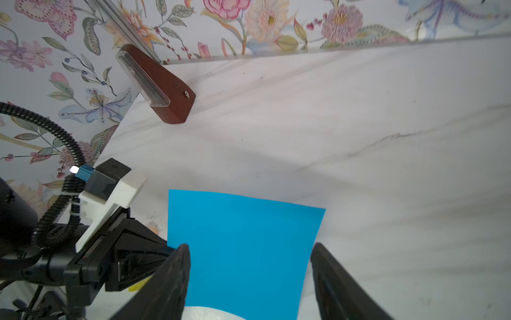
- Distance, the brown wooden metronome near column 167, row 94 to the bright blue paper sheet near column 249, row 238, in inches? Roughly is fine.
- 16 in
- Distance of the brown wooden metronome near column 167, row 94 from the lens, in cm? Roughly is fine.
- 48 cm
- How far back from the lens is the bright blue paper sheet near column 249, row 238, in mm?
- 220 mm
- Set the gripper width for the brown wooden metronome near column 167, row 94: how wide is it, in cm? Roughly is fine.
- 9 cm
